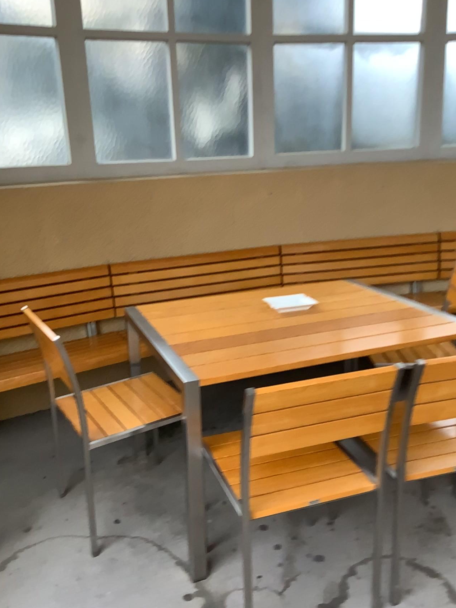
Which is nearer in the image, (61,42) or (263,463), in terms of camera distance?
(263,463)

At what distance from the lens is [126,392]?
235cm

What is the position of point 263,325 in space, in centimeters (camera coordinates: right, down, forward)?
(14, 8, 220)

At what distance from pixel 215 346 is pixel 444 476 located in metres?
1.18

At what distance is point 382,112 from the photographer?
373cm

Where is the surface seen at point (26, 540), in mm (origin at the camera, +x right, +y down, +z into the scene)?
(-752, 886, 2132)

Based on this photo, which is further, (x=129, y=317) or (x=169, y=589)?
(x=129, y=317)

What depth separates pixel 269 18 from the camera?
3379 millimetres

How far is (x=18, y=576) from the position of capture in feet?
6.46

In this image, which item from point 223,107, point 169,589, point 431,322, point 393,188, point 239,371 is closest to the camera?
point 239,371

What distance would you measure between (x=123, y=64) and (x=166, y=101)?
0.31 metres

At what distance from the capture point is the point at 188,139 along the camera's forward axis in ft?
11.3

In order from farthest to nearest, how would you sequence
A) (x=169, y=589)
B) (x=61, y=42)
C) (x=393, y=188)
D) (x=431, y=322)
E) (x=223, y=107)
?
(x=393, y=188)
(x=223, y=107)
(x=61, y=42)
(x=431, y=322)
(x=169, y=589)

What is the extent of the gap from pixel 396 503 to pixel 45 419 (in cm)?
196

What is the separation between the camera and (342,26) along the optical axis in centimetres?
351

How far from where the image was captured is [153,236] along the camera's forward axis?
3.31m

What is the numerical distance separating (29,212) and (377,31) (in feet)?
7.85

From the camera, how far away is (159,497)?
7.78ft

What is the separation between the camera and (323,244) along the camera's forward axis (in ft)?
11.9

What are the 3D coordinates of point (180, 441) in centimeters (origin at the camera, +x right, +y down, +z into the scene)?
(-24, 70, 290)

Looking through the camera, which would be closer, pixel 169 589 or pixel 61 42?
pixel 169 589

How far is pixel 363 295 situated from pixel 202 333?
861 mm

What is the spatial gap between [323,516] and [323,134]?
2411mm
